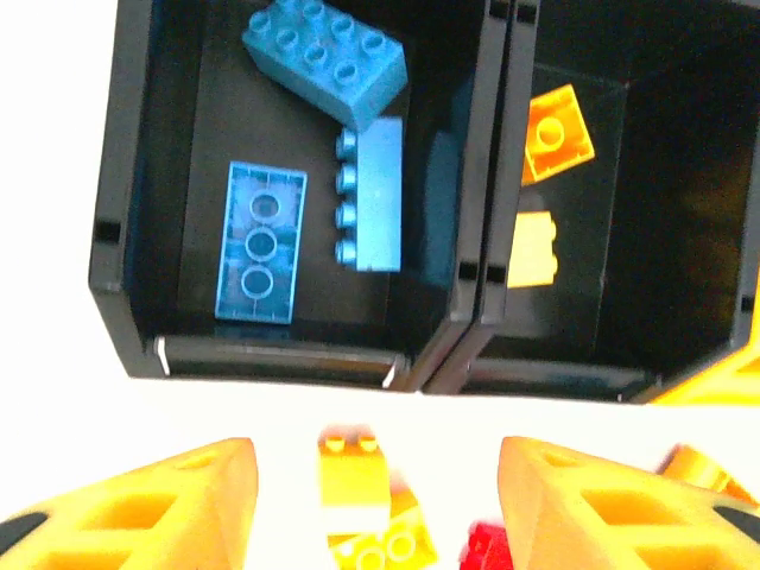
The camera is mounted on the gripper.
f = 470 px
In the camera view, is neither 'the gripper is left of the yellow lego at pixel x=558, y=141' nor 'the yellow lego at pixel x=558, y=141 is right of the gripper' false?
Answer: yes
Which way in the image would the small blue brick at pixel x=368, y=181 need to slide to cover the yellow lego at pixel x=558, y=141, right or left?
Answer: right
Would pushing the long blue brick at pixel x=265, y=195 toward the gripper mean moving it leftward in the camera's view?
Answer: no
